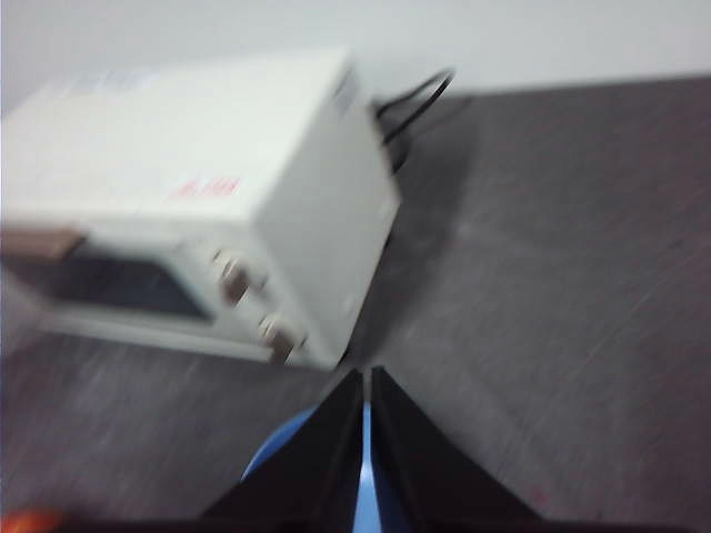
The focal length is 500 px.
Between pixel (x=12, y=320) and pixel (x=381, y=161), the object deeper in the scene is pixel (x=12, y=320).
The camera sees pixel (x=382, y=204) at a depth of 48.3 cm.
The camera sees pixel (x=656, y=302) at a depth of 41.1 cm.
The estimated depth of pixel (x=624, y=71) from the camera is 61.0 cm.
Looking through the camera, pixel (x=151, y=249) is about 34.3 cm away.
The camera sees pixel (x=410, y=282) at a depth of 49.2 cm.
